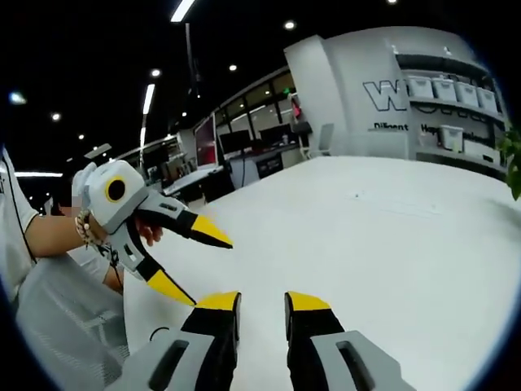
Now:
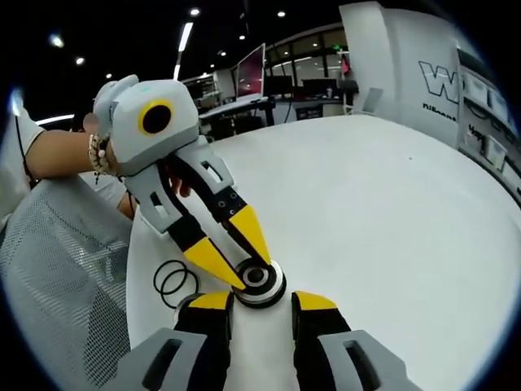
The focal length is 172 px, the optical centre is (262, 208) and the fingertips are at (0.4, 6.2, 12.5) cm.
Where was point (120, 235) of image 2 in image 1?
[109, 305]
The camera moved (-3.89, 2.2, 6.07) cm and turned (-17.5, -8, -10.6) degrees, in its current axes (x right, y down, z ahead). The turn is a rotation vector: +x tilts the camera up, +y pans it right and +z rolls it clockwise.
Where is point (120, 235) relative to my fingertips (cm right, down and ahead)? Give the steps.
Same point in image 1: (109, 305)
Lens distortion: too large to triangulate
Depth ≈ 21.0 cm
Right of the camera ≈ -23.6 cm
Down from the camera ≈ 4.4 cm
Offset = (right, down, depth) - fingertips = (-23.6, 4.4, 21.0) - (0.4, 6.2, 12.5) = (-24.0, -1.8, 8.5) cm
Between the fingers? no
